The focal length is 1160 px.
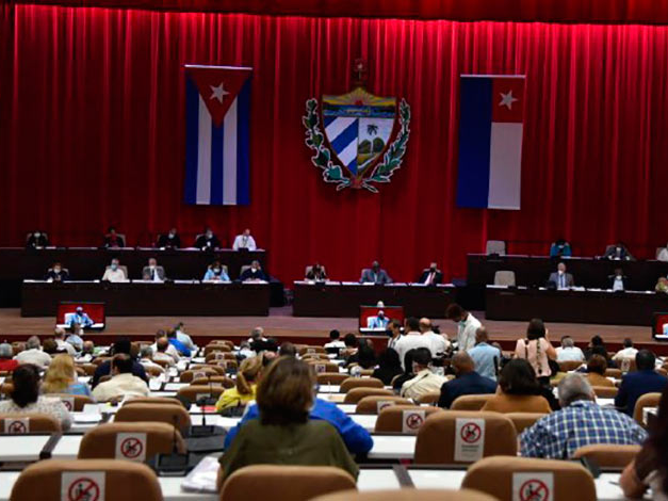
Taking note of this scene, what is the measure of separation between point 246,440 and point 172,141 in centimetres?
1945

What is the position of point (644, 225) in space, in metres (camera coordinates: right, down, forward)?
(6.22, -0.50, 23.14)

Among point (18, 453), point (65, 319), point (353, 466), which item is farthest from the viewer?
point (65, 319)

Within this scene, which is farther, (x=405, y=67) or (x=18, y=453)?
(x=405, y=67)

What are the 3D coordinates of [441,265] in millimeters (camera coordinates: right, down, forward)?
(2174, 312, 23382)

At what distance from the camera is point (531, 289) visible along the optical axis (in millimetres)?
19295

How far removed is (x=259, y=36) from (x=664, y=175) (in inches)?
337

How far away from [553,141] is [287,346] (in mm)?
15197

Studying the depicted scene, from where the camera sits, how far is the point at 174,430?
458cm

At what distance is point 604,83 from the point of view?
2319 cm

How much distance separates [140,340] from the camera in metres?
16.5

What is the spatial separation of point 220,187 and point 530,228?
6.25 m

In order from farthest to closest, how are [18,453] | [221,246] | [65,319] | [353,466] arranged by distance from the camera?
[221,246] → [65,319] → [18,453] → [353,466]

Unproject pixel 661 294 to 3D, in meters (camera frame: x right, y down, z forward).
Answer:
(5.38, 0.73, 18.97)

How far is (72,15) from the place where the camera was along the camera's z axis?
74.2 ft

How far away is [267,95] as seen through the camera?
23032 millimetres

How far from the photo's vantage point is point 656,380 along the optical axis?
7.75 m

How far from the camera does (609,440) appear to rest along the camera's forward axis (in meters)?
5.12

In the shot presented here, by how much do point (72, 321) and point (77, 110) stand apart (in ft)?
23.2

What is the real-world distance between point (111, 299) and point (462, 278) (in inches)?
289

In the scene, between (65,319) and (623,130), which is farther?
(623,130)

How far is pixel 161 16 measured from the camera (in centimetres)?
2282
